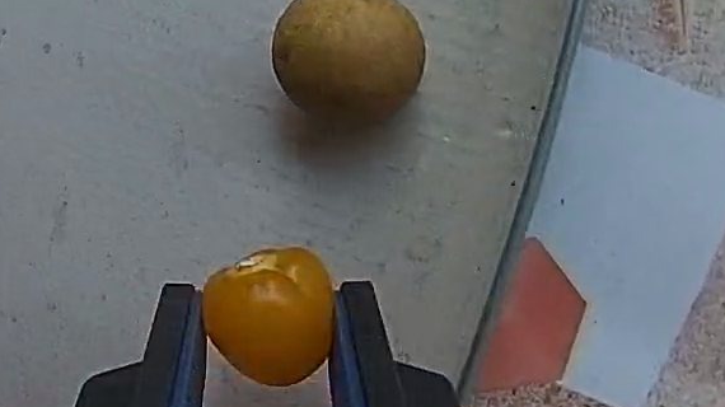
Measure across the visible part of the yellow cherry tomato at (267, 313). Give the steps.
Actual span: about 2.2 cm
Edge pixels: (267, 248), (267, 384)
Span in the image = 384 - 248 = 136 px
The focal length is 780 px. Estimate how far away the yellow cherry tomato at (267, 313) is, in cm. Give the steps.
Depth = focal length * actual span / span in the image = 780 * 2.2 / 136 = 12.6 cm
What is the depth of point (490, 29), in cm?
14.9
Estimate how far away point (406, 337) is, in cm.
15.2
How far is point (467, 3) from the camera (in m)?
0.15
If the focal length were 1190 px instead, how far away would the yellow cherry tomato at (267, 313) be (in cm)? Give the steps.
Depth = focal length * actual span / span in the image = 1190 * 2.2 / 136 = 19.2 cm
